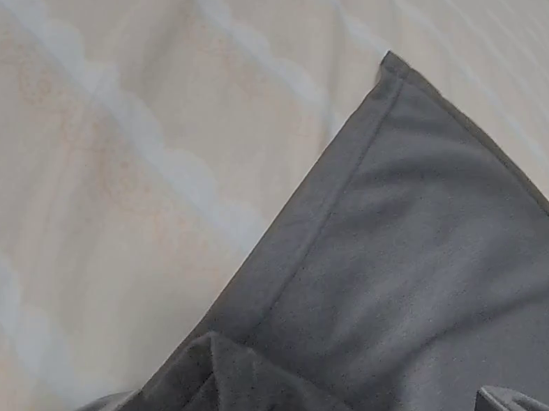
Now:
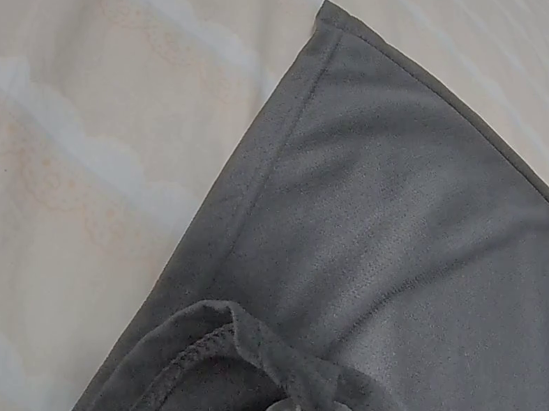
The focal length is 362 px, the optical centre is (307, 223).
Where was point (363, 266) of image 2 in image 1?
[415, 303]
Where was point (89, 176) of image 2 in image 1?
[165, 184]
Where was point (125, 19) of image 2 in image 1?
[208, 45]
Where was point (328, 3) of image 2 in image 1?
[391, 54]
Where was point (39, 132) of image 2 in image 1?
[121, 135]
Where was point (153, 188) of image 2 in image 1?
[224, 204]
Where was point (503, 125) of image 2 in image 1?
[544, 183]
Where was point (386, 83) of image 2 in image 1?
[441, 133]
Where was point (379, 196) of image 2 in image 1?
[432, 238]
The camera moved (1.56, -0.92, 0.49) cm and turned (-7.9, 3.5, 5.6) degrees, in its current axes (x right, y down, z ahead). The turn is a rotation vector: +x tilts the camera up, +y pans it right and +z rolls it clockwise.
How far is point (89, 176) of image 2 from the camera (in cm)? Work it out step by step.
Match in image 1: (165, 184)
Lens distortion: too large to triangulate
Estimated depth ~ 11.6 cm
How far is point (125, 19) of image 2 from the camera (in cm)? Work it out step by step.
Match in image 1: (208, 45)
Lens distortion: too large to triangulate
Estimated depth ~ 13.6 cm
